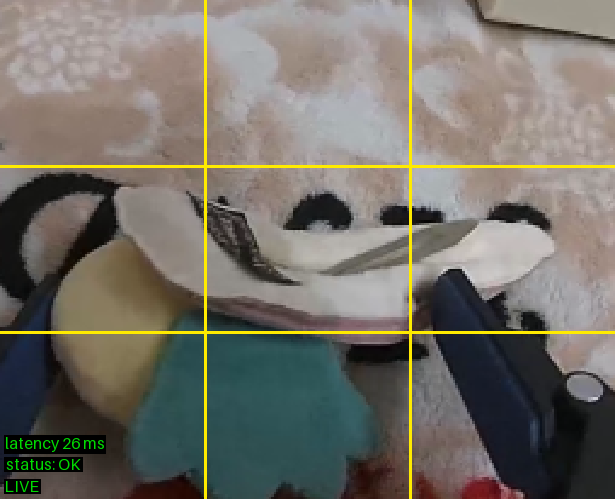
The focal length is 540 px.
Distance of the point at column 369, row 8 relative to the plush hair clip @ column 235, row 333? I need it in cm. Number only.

15.4

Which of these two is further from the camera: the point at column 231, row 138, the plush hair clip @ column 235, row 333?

point at column 231, row 138

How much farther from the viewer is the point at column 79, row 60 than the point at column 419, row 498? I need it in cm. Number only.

5.1

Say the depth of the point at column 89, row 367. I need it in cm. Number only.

9.3

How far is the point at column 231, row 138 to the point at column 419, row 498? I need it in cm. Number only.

11.4

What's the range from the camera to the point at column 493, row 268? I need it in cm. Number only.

12.9

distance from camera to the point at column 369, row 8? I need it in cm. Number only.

19.6

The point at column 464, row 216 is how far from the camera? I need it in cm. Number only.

15.5

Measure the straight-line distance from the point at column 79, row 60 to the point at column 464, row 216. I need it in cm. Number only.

13.8

